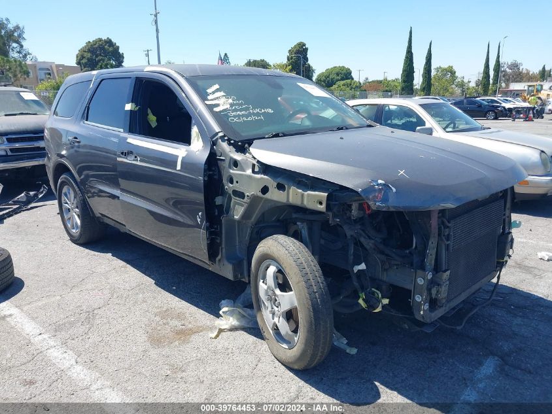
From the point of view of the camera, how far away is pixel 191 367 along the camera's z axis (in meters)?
3.18

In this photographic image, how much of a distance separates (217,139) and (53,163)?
3.23m

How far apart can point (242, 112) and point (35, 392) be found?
7.98 feet

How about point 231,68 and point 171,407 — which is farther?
point 231,68

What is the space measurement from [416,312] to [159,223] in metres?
2.28

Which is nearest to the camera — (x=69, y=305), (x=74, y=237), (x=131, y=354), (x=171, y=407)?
(x=171, y=407)

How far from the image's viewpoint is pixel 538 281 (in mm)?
4482

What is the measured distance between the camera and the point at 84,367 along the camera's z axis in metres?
3.21

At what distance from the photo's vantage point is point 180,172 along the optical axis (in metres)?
3.64

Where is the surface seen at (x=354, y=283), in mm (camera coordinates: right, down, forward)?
(506, 496, 3024)

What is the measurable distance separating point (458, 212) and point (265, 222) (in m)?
1.32

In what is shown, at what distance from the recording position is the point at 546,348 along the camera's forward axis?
10.9ft

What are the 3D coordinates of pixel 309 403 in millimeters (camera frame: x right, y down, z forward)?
(197, 1168, 2778)

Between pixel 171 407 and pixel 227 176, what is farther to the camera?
pixel 227 176

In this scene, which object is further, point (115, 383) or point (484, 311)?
point (484, 311)

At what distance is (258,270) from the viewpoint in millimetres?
3248

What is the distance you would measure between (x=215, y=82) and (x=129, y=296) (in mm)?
2101

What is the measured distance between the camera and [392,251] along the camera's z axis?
292 centimetres

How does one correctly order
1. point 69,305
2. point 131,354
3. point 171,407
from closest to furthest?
1. point 171,407
2. point 131,354
3. point 69,305

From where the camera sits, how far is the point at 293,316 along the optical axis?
309 centimetres

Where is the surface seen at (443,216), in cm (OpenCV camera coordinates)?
(102, 6, 284)

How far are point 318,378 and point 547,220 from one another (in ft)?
17.0

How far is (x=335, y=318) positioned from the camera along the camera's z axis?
149 inches
